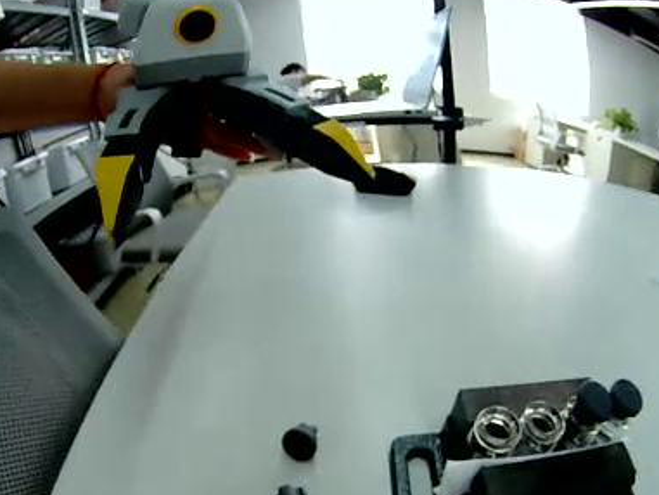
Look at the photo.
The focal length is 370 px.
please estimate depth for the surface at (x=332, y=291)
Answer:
roughly 31.1 cm
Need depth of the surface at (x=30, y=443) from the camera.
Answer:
roughly 15.7 cm
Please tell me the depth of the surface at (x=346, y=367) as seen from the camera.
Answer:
roughly 22.7 cm
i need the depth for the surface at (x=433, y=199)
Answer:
roughly 52.6 cm
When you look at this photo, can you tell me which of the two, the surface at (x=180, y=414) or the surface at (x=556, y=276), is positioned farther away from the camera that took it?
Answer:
the surface at (x=556, y=276)
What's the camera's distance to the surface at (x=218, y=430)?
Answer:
roughly 18.3 cm
